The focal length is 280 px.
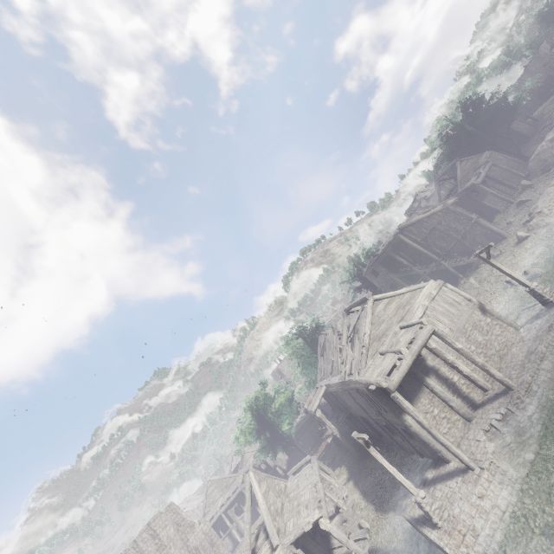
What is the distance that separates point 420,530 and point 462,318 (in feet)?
39.1

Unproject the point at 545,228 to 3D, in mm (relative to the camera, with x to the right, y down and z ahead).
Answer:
(23955, -4282, 24688)

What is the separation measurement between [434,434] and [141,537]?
30926 mm

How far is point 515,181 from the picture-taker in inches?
1462

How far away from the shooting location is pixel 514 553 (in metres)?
10.4

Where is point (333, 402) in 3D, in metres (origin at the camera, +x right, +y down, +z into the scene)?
(5.48, 12.16, 26.75)

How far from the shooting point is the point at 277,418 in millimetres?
35125

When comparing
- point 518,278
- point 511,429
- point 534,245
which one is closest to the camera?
point 511,429

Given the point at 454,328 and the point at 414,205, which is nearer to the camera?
the point at 454,328

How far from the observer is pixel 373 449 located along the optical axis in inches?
529

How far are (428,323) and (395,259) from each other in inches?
843

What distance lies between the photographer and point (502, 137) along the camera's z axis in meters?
41.4

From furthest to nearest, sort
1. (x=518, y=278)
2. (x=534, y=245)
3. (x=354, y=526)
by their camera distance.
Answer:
1. (x=534, y=245)
2. (x=518, y=278)
3. (x=354, y=526)

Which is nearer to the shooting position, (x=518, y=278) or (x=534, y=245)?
(x=518, y=278)

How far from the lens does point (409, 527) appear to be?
15.5 meters

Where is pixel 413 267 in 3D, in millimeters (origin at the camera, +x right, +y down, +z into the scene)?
(16042, -1069, 32594)

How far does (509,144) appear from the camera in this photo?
49.0 metres

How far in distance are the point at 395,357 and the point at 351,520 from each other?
10705 millimetres

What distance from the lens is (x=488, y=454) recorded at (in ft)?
41.2

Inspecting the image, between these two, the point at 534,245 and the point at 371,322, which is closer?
the point at 371,322

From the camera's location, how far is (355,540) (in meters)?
15.0

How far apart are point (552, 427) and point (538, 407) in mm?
1021

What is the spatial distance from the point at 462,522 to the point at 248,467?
3576 cm
